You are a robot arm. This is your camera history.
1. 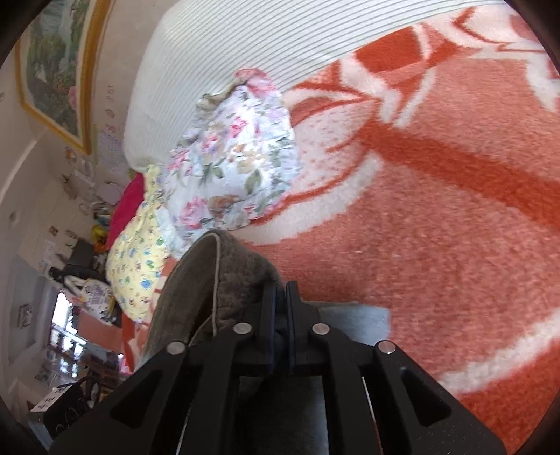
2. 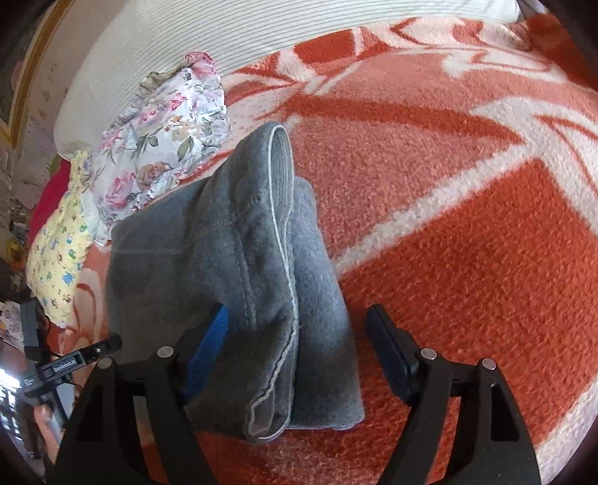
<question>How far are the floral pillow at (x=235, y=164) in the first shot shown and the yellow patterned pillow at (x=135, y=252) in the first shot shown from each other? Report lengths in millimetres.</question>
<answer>460 mm</answer>
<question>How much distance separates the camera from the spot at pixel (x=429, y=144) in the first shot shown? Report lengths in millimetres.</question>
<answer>145 mm</answer>
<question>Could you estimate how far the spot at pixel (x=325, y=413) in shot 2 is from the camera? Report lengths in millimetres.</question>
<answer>85 mm</answer>
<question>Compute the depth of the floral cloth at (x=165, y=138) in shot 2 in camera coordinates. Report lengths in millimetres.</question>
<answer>321 mm</answer>
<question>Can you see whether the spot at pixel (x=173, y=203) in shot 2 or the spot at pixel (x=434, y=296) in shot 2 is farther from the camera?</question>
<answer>the spot at pixel (x=173, y=203) in shot 2</answer>
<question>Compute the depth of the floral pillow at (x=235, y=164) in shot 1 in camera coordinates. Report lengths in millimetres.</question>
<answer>340 mm</answer>
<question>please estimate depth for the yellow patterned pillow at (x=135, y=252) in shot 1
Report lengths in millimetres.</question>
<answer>558 mm</answer>
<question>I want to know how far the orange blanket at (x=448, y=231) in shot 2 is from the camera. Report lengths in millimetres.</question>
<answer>119 mm</answer>
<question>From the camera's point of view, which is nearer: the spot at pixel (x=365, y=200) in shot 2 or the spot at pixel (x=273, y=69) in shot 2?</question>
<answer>the spot at pixel (x=365, y=200) in shot 2</answer>
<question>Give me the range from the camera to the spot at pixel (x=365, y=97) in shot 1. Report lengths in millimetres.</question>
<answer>277 mm</answer>
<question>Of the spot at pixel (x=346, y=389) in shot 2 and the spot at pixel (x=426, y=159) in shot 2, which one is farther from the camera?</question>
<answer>the spot at pixel (x=426, y=159) in shot 2</answer>
